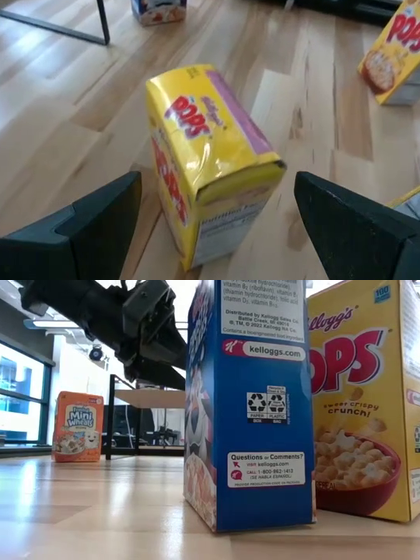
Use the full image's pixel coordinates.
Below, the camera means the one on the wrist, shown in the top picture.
> Report the horizontal and vertical correction that brings the gripper in line with the yellow cereal box at (x=208, y=165).
left: 0.6 cm, then up: 0.9 cm
